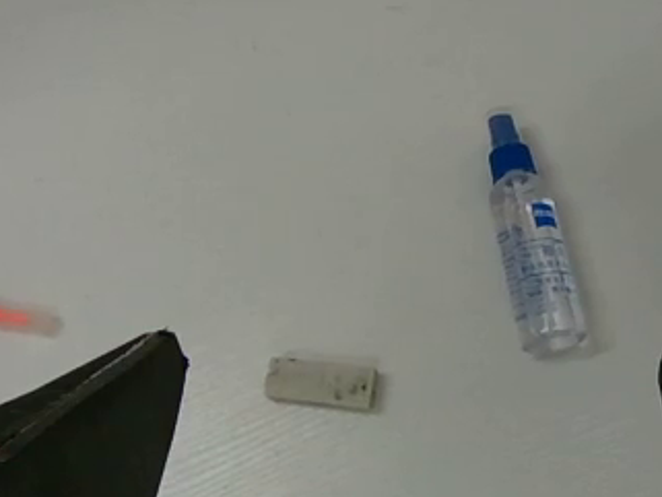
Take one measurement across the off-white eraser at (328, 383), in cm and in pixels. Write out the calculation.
Actual size ≈ 5.4 cm
Edge pixels: (268, 376), (374, 389)
Size in the image = √((374 − 268)² + (389 − 376)²) = 107 px
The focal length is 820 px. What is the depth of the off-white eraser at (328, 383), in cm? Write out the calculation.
Distance from the camera = focal length × actual size ÷ size in the image = 820 × 5.4 ÷ 107 = 41.4 cm
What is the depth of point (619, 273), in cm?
40.4
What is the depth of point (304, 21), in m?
0.494
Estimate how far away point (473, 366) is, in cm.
39.5
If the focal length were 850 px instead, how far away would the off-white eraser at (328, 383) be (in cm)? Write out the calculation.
Distance from the camera = focal length × actual size ÷ size in the image = 850 × 5.4 ÷ 107 = 42.9 cm
